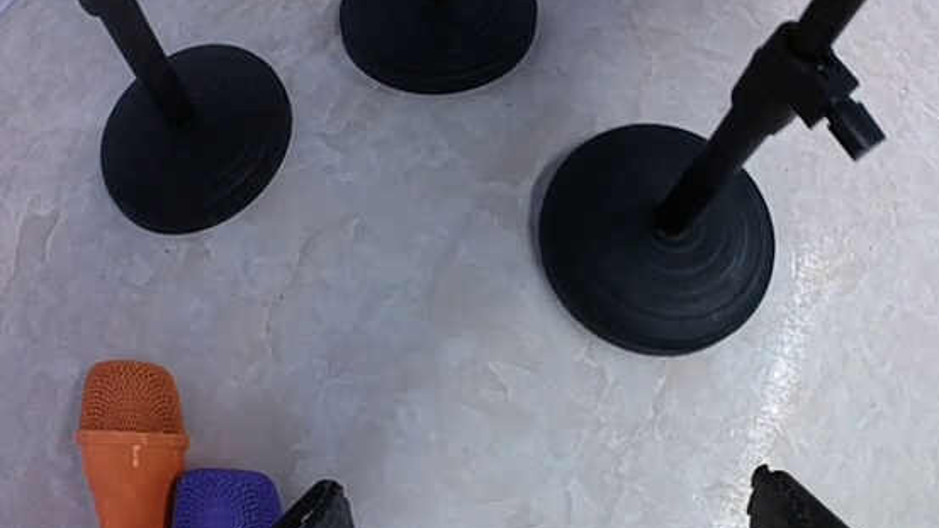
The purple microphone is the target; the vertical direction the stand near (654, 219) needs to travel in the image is down.
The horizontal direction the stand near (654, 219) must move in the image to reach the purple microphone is left.
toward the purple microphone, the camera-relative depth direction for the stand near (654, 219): closer
